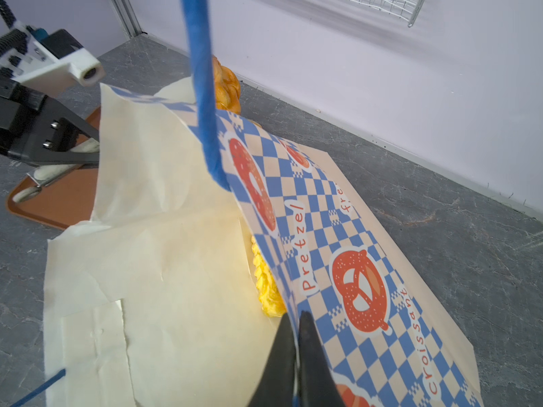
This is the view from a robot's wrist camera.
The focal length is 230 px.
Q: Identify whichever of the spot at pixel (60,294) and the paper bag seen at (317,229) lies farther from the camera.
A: The spot at pixel (60,294)
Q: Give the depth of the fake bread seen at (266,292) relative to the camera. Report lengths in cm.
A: 33.2 centimetres
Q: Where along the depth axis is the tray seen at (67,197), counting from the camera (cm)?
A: 43.6 centimetres
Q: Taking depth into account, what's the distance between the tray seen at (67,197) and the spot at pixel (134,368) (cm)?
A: 29.7 centimetres
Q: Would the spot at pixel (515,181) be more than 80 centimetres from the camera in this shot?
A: No
